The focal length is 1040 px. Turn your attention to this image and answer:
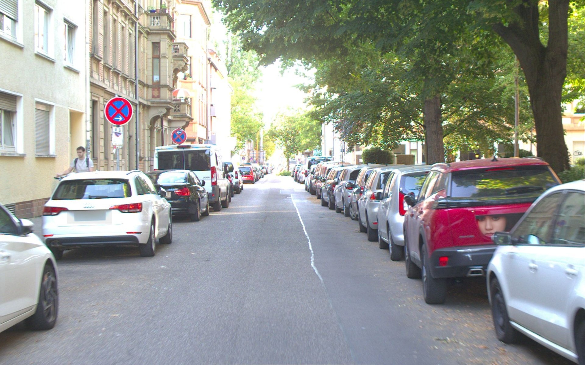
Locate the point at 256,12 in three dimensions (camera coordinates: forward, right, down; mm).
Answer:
(30363, -1005, -4828)

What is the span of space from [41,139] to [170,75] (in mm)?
25199

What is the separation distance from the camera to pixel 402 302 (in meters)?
11.7

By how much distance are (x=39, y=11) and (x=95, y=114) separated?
26.0 feet

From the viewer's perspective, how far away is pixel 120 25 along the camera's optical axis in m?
40.3

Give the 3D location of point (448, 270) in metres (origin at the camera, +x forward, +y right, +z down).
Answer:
(10.94, 1.65, 0.96)

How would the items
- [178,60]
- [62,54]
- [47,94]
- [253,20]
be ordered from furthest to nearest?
[178,60] → [253,20] → [62,54] → [47,94]

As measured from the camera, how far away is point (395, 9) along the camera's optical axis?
31.5m

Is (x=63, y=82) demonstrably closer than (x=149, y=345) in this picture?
No

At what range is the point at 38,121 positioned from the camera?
26702 millimetres

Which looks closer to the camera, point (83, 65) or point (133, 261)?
point (133, 261)

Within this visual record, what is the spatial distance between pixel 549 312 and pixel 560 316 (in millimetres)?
248

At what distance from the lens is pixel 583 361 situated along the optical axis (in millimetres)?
6991

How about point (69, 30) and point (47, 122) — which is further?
point (69, 30)

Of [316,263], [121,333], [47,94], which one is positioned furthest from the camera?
[47,94]

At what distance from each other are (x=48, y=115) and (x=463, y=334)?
20.5 metres

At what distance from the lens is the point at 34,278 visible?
9029 mm

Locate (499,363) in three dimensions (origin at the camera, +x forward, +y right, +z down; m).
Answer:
(8.32, 1.67, 1.47)

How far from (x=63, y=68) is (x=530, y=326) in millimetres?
23266

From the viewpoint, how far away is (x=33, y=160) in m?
26.0

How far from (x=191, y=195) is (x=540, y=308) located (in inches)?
783

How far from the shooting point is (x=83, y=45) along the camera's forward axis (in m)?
33.2

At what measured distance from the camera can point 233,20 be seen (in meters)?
32.0
